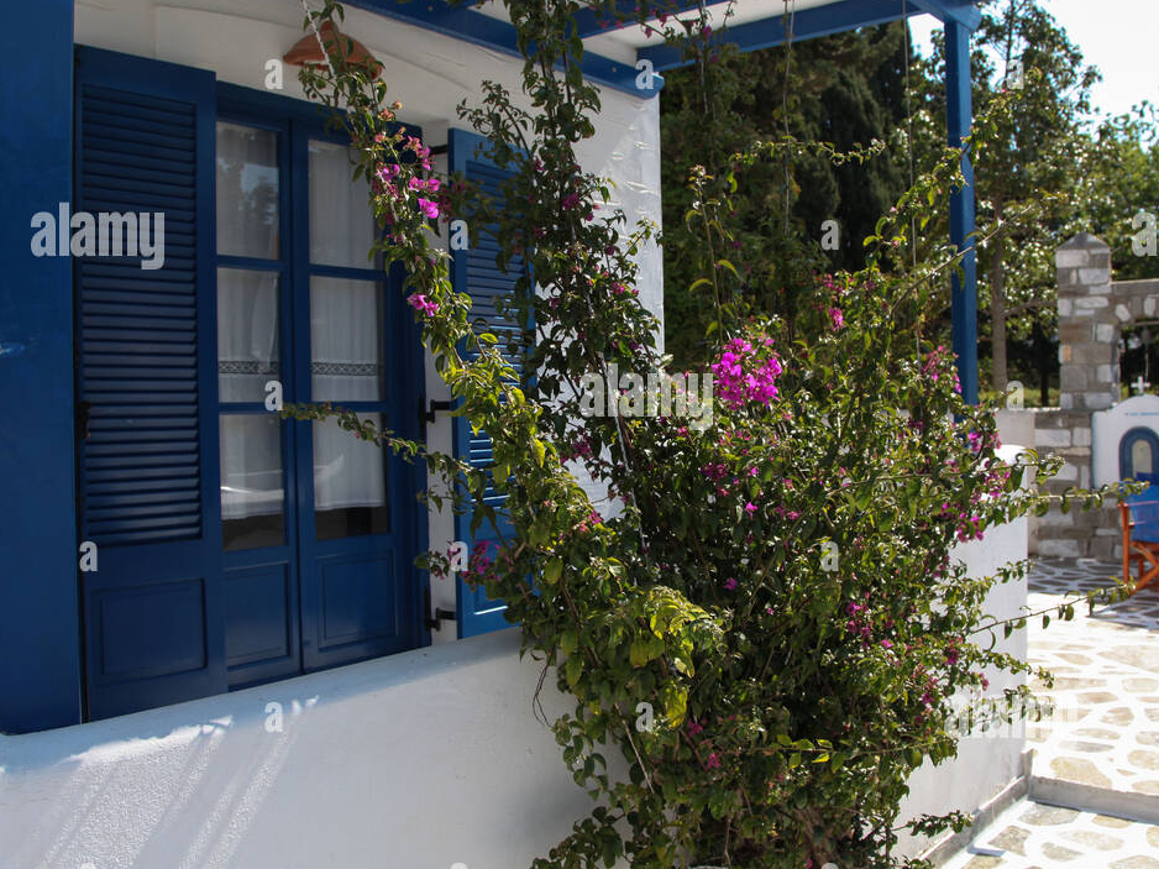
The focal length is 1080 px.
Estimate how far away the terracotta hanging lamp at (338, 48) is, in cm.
376.4
